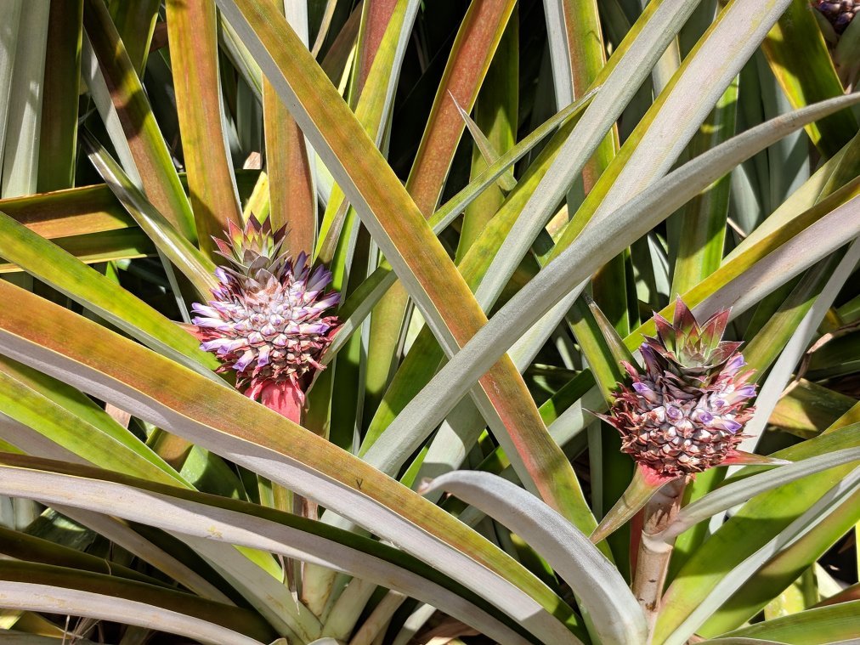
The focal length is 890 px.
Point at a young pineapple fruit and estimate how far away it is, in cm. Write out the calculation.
Pixel: (266, 313)
Edges: (252, 217), (281, 388)
Apparent size = √((281 − 252)² + (388 − 217)²) = 173 px
Real size ≈ 10.0 cm
Depth = focal length × real size / apparent size = 890 × 10.0 / 173 = 51.4 cm
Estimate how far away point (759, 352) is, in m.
0.568
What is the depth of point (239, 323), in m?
0.505
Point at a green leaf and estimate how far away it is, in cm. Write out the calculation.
Pixel: (155, 223)
Edges: (84, 138), (212, 290)
Apparent size = √((212 − 84)² + (290 − 138)²) = 199 px
Real size ≈ 13.0 cm
Depth = focal length × real size / apparent size = 890 × 13.0 / 199 = 58.1 cm
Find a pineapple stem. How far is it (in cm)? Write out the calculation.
Pixel: (656, 550)
Edges: (649, 641), (668, 483)
Apparent size = √((668 − 649)² + (641 − 483)²) = 159 px
Real size ≈ 8.8 cm
Depth = focal length × real size / apparent size = 890 × 8.8 / 159 = 49.3 cm
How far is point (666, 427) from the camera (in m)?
0.453
